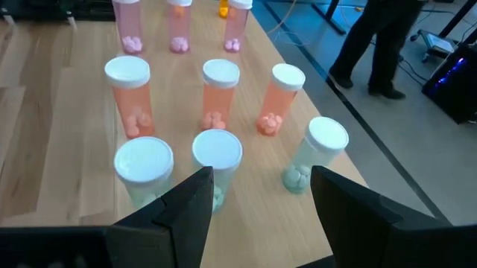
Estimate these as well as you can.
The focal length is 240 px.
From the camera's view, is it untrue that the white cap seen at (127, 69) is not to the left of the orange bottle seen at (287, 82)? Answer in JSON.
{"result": "yes"}
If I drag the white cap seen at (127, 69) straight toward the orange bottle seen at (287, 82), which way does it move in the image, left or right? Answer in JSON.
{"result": "right"}
